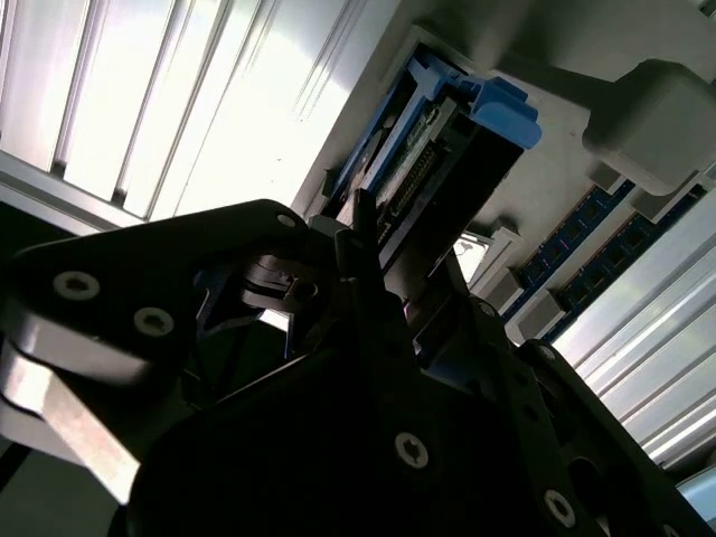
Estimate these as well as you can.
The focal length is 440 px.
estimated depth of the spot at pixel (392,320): 9.2 cm
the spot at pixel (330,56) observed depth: 24.6 cm
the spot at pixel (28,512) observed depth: 112.7 cm
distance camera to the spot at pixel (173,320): 7.1 cm
